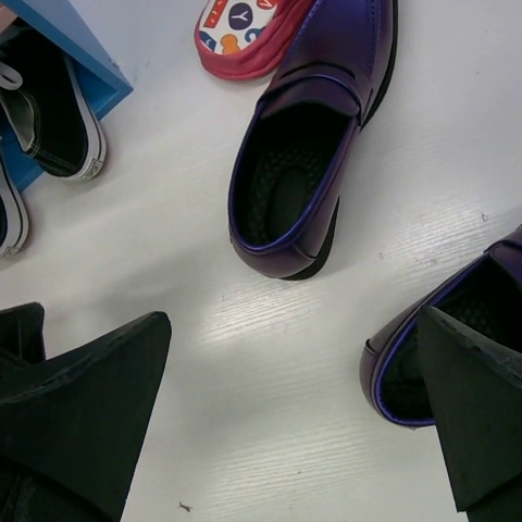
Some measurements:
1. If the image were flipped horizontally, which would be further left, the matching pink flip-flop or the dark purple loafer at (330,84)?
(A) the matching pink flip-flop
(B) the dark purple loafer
B
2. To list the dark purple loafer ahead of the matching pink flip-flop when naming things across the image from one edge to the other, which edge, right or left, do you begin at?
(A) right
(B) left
A
